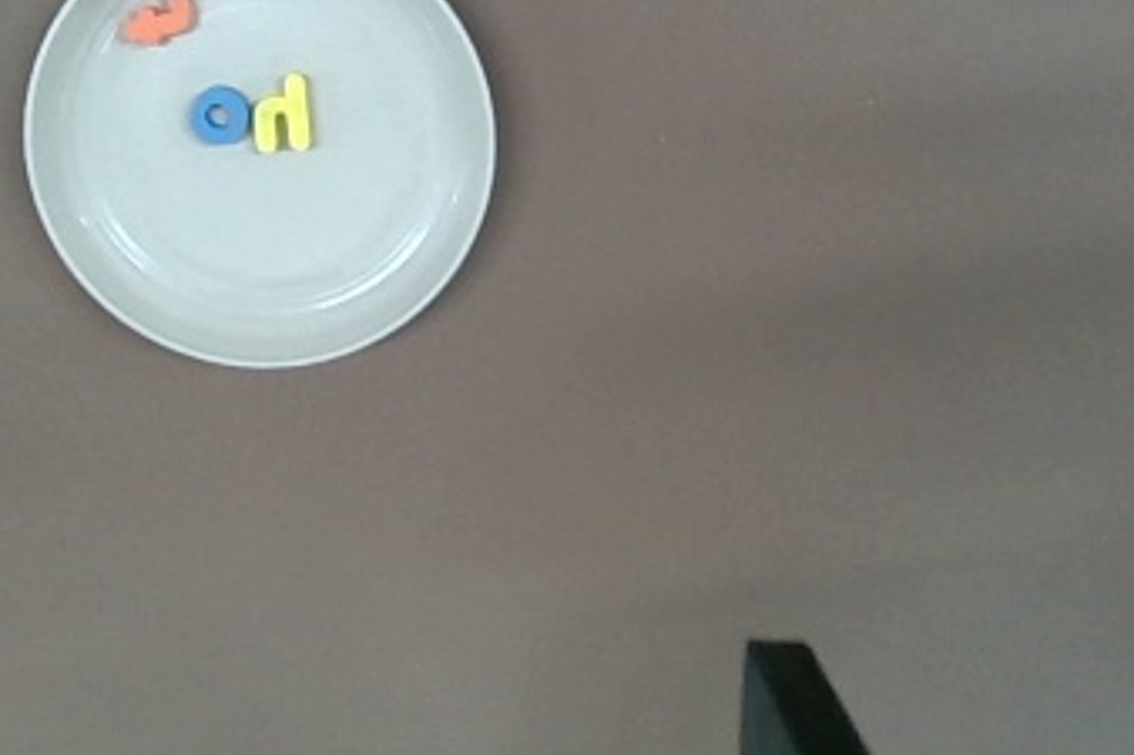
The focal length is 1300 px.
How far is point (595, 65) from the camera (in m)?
0.568
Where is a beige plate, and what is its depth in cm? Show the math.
Location: (266, 280)
Edges: (25, 139), (498, 139)
Span in pixels = 498 - 25 = 473 px
True span ~ 20.0 cm
Depth = focal length * true span / span in pixels = 1300 * 20.0 / 473 = 55.0 cm
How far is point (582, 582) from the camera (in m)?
0.632
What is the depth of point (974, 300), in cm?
60.0
